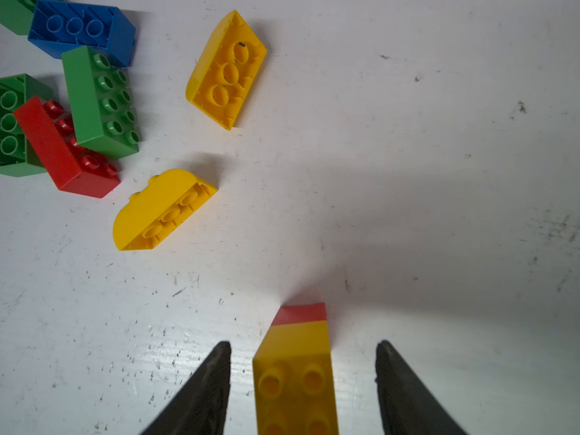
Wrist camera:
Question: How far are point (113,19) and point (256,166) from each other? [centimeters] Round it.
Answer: 15 cm

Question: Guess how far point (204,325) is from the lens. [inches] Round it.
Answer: Somewhere near 7 in.

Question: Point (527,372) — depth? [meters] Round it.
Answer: 0.15 m from the camera.

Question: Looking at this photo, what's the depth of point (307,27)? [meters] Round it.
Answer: Approximately 0.19 m.

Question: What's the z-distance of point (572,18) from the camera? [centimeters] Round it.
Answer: 17 cm or so.

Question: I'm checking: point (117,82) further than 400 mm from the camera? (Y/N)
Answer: N

